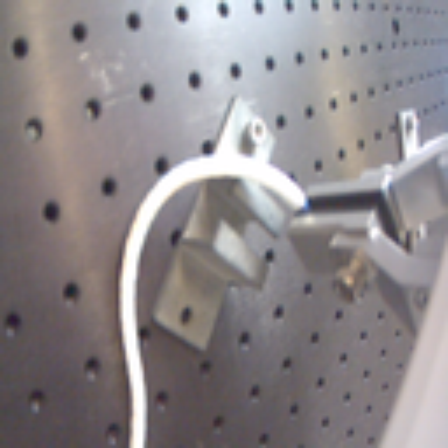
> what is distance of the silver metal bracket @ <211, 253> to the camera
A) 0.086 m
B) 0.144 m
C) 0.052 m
B
